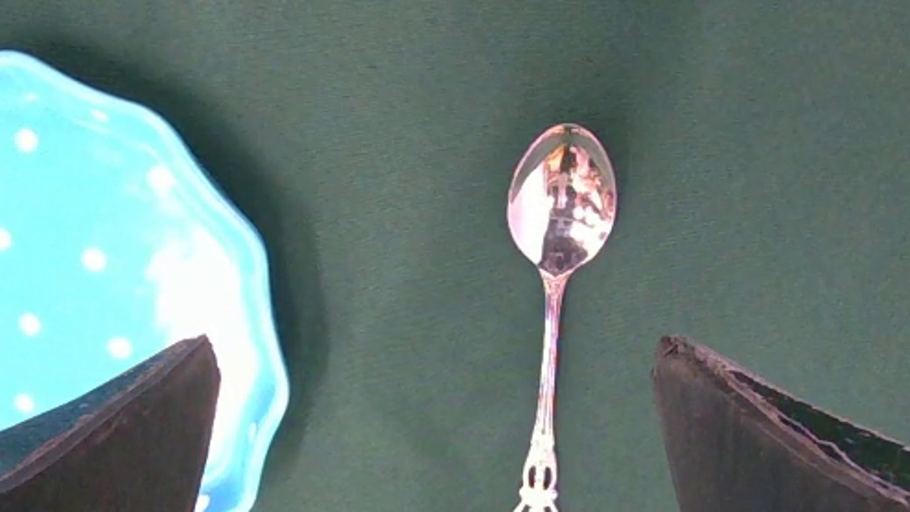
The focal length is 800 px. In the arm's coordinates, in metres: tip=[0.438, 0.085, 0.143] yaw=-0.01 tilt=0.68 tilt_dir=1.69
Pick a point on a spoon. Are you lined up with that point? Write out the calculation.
Spoon: at (562, 201)
Where the gripper would land if lowered vertically: (475, 235)
Gap right in the image ≈ 0.028 m
Gap up in the image ≈ 0.015 m
Image right, in the arm's axes = (cos(yaw), sin(yaw)) = (cos(-0.01), sin(-0.01)) = (1.000, -0.010)
Image up, in the arm's axes = (-sin(yaw), cos(yaw)) = (0.010, 1.000)
Move = gap right · image right + gap up · image up = 0.028 · (1.000, -0.010) + 0.015 · (0.010, 1.000) = (0.028, 0.015) m
Target = tip + move = (0.438, 0.085) + (0.028, 0.015) = (0.466, 0.100) m
Distance to move = √(0.028² + 0.015²) = 0.032 m
Lined up (within 0.02 m)? 0.032 ≥ 0.02, so no
